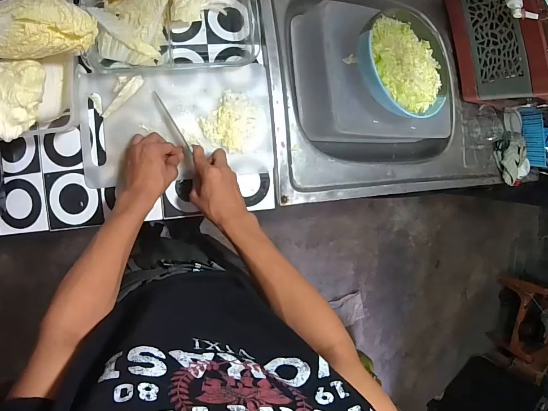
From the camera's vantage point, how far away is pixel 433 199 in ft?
6.081

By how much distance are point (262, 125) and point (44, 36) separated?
386 millimetres

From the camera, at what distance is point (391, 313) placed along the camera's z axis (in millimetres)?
1804

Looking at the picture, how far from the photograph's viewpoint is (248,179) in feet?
2.016

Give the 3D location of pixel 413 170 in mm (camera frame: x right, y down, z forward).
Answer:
(317, -78, 733)

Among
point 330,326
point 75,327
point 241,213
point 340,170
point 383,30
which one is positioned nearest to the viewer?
point 75,327

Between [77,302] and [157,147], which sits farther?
[157,147]

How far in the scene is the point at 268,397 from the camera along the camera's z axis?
232mm

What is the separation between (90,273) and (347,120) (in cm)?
50.6

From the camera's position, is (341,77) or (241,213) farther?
(341,77)

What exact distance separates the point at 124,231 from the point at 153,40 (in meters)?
0.322

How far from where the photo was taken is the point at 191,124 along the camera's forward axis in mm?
558

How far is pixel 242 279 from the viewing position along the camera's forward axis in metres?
0.481

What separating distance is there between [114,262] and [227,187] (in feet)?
0.643

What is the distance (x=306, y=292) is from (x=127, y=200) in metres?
0.265

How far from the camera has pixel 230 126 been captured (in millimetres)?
570

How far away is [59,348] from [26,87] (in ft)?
1.075

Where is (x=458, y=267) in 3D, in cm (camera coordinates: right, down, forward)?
(119.8, 36.5, 197.0)

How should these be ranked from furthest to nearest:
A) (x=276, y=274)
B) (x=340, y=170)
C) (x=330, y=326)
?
(x=340, y=170) > (x=276, y=274) > (x=330, y=326)

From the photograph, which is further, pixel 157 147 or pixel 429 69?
pixel 429 69

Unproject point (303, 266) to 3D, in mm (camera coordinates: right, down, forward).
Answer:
(139, 277, 1586)

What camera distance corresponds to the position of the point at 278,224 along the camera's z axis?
1.505 metres

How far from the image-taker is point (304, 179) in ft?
2.131
